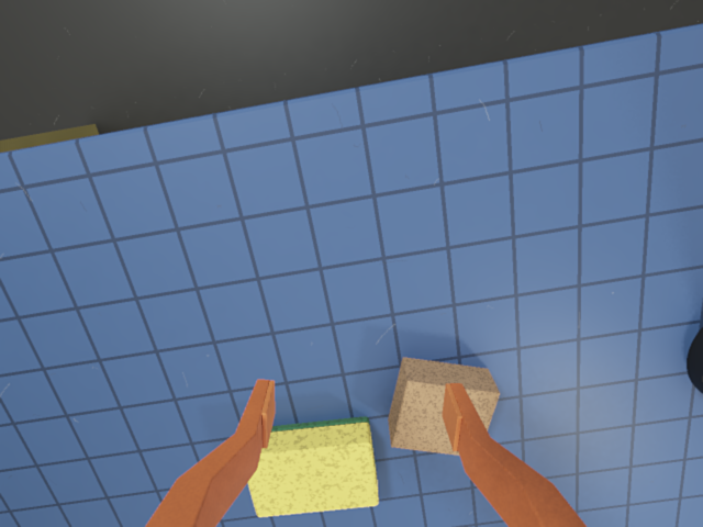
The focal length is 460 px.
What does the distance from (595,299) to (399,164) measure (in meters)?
0.17

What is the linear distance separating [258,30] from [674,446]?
0.83 m

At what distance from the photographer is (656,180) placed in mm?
294

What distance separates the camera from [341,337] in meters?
0.34

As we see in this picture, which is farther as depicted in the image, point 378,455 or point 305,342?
point 378,455

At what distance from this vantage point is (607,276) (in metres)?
0.32

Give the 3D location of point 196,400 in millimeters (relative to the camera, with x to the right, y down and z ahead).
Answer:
(-119, 105, 355)

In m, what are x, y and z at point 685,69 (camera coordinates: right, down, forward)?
(0.195, -0.113, 0.270)

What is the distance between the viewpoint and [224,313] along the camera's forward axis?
32.7 cm

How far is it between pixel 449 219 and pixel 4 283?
12.02 inches

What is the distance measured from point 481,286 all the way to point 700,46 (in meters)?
0.19

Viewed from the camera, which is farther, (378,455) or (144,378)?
(378,455)

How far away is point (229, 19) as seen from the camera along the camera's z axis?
808mm

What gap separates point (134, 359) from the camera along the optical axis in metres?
0.34

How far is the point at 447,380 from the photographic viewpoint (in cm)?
32.2

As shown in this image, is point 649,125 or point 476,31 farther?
point 476,31

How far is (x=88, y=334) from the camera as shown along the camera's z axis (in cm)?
33.3
